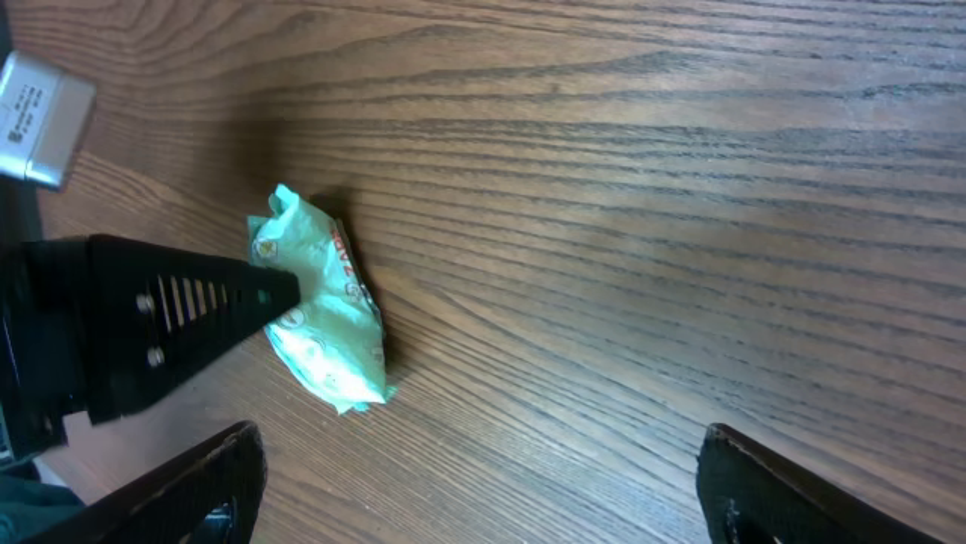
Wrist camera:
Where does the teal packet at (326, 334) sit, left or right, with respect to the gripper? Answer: left
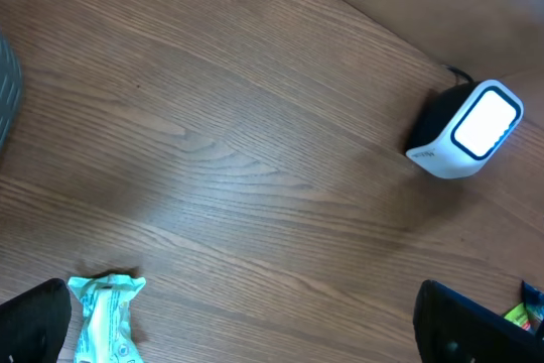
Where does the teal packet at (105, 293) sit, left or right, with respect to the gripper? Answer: left
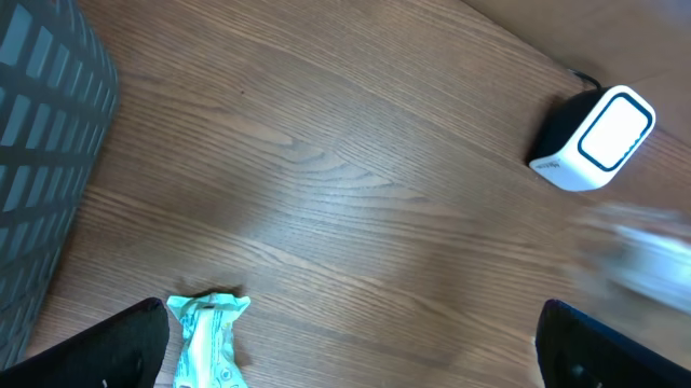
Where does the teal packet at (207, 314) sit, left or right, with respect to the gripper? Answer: left
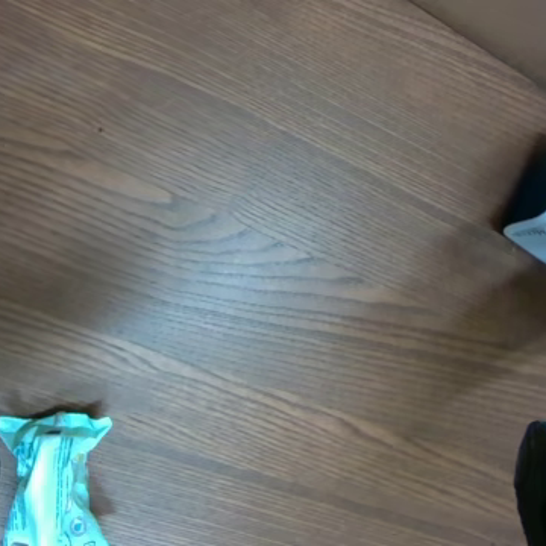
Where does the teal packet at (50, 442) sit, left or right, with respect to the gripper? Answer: left
